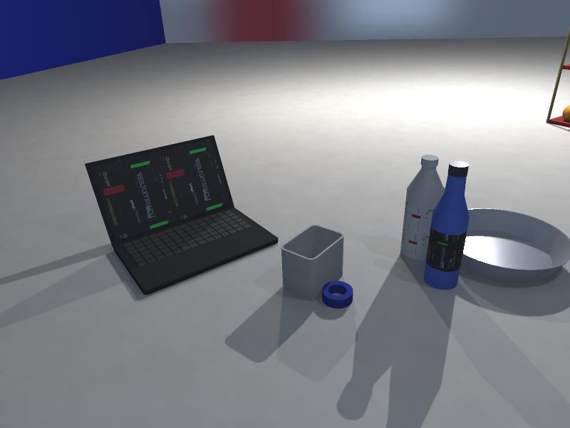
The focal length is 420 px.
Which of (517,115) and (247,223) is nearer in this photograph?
(247,223)

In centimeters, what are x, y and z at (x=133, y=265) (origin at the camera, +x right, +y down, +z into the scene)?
(-30.7, 10.3, 85.5)

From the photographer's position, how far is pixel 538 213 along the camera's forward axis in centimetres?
100.8

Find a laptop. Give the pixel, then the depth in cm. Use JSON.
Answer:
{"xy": [172, 212], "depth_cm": 99.2}

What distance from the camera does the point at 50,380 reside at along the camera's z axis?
2.017 ft

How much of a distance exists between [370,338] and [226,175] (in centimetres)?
77.6

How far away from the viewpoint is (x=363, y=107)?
2.00 meters

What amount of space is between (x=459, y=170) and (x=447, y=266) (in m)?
0.17

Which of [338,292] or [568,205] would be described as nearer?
[338,292]

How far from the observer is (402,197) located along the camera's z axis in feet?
3.65

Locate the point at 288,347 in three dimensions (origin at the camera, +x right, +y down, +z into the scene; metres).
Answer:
(0.005, 0.207, 0.655)

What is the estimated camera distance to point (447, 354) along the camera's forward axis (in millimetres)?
630

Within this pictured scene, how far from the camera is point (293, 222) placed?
1.01 meters

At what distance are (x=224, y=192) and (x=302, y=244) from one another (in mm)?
336

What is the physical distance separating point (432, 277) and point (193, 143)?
24.45 inches

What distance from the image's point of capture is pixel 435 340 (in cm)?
65.6

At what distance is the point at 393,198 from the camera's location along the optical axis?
111.0 centimetres

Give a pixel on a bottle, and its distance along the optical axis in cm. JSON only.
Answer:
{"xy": [420, 211], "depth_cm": 78.2}

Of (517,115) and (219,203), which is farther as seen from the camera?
(517,115)
